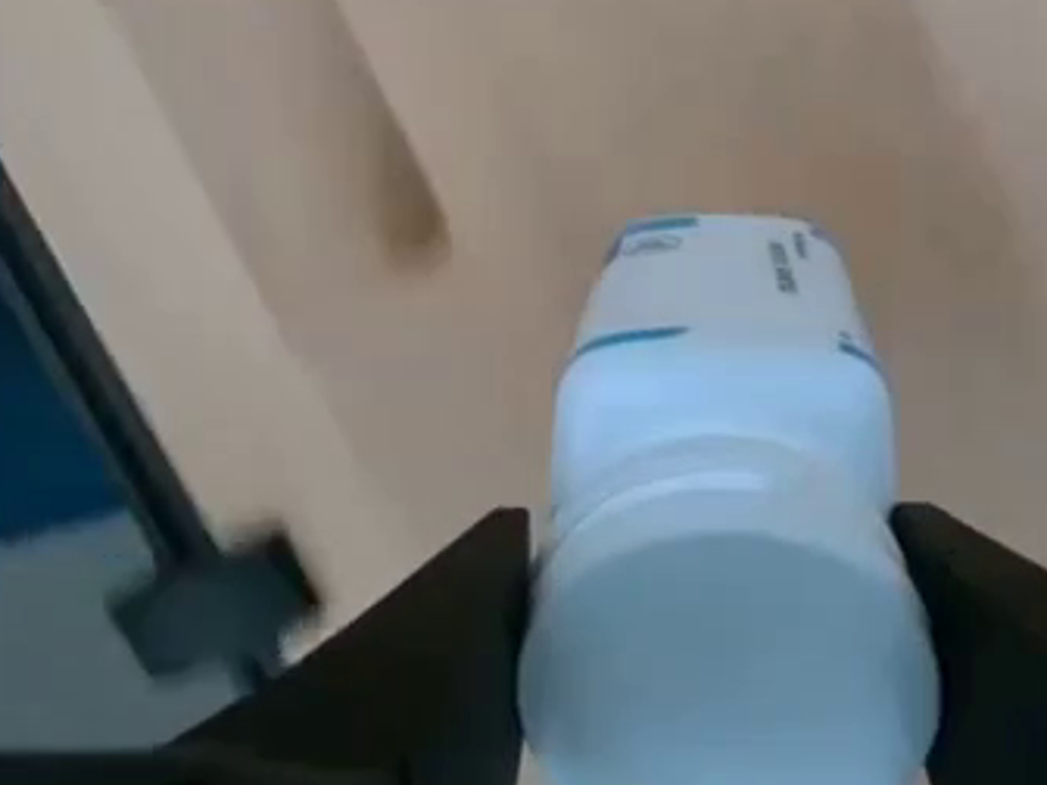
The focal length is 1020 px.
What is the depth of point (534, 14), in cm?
18.6
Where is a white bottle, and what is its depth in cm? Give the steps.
Position in the image: (724, 571)
Opposite edges: (553, 540), (895, 540)
Size in the image = 895 − 553 = 342 px
Physical size ≈ 3.0 cm
Depth = focal length × physical size ÷ size in the image = 1020 × 3.0 ÷ 342 = 8.9 cm
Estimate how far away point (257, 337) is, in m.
0.222
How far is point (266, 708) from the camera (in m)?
0.063
